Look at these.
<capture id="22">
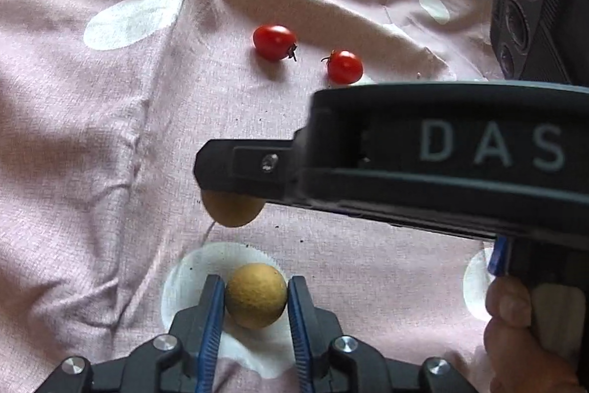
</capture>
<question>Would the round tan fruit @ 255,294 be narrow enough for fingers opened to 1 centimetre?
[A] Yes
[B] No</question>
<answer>[B]</answer>
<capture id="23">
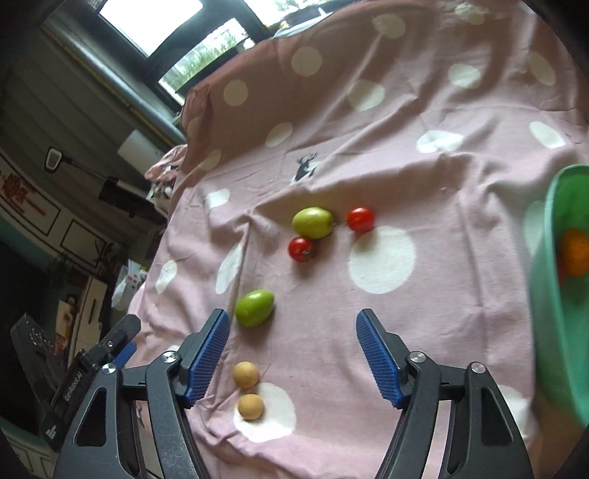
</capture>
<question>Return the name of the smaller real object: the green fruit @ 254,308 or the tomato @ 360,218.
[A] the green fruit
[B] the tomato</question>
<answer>[B]</answer>
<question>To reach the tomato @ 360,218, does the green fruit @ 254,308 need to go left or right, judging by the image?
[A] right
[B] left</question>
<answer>[A]</answer>
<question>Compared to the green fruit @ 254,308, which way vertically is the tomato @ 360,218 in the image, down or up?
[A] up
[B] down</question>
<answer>[A]</answer>
